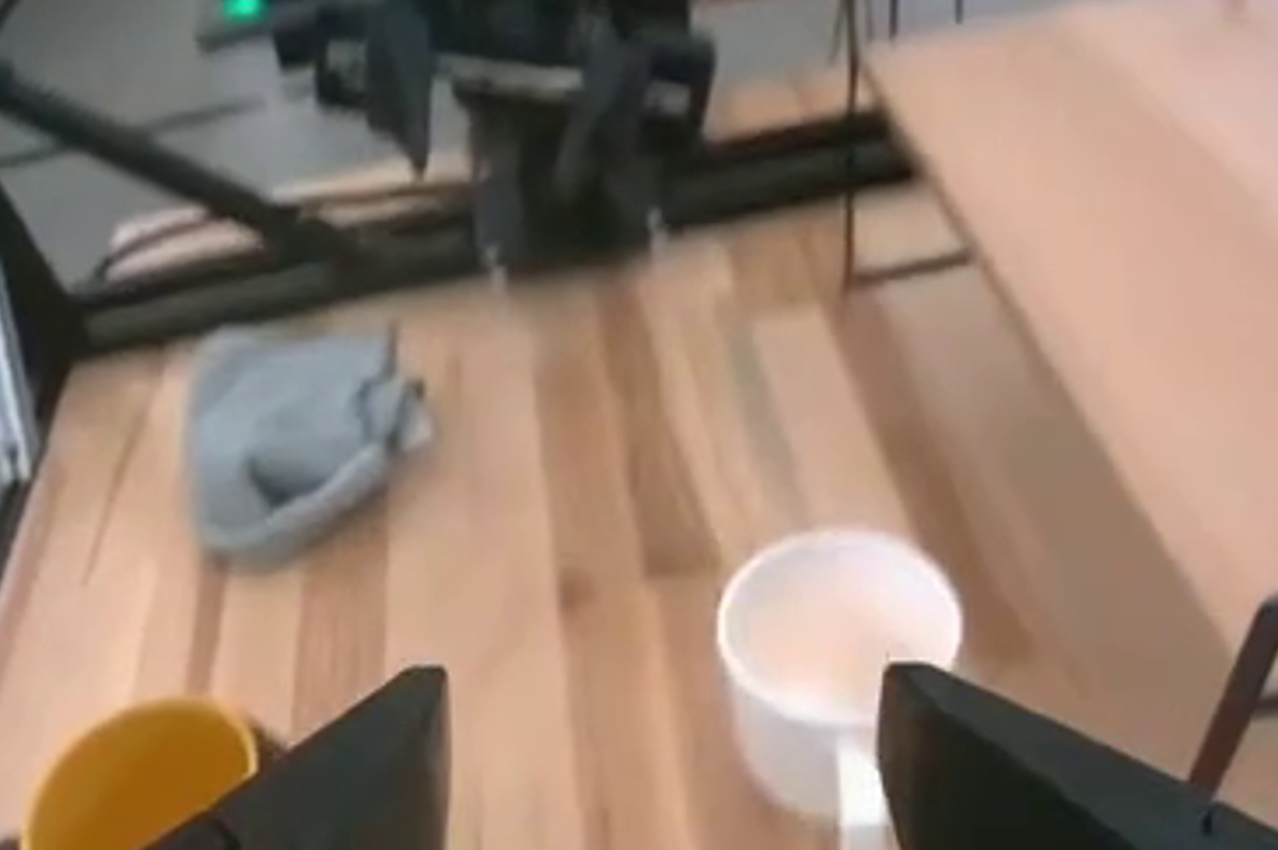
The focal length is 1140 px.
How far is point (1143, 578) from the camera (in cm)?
51.0
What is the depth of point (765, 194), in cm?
75.9
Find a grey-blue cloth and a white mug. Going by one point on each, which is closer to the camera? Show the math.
Grey-blue cloth: pixel (309, 414), depth ≈ 64.6 cm
White mug: pixel (838, 606), depth ≈ 44.8 cm
Depths: 44.8 < 64.6
Answer: white mug
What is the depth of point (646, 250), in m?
0.754
